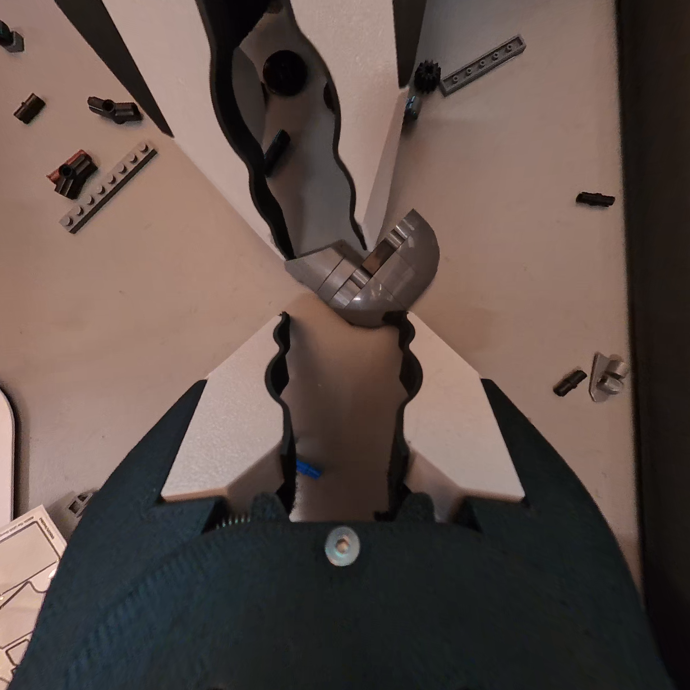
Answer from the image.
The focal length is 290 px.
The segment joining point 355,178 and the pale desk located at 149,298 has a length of 13cm.
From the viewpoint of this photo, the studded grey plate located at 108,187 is 16cm away.
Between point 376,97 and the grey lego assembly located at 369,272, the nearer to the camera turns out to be point 376,97.
